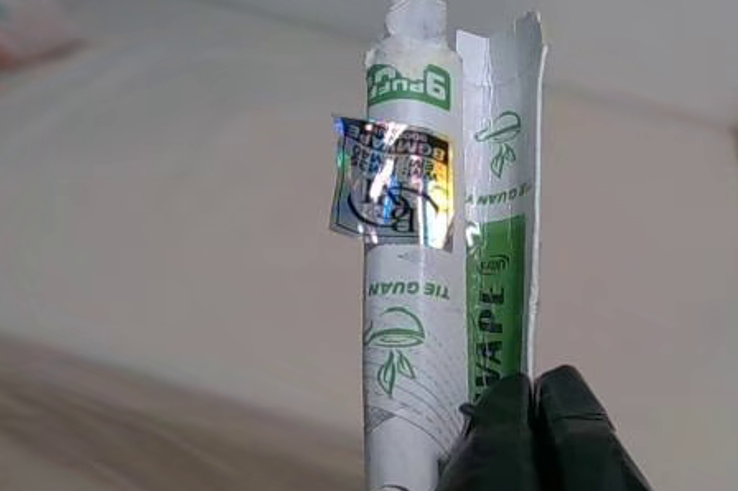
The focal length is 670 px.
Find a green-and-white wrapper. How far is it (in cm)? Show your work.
Pixel: (501, 63)
Endpoints: (466, 208), (538, 205)
Size in the image = sqrt((538 - 466)^2 + (208 - 205)^2) = 72 px
Real size ≈ 1.4 cm
Distance from the camera = focal length * real size / size in the image = 670 * 1.4 / 72 = 13.0 cm
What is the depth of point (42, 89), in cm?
81.4
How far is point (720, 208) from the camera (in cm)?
84.9
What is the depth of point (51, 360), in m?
0.510
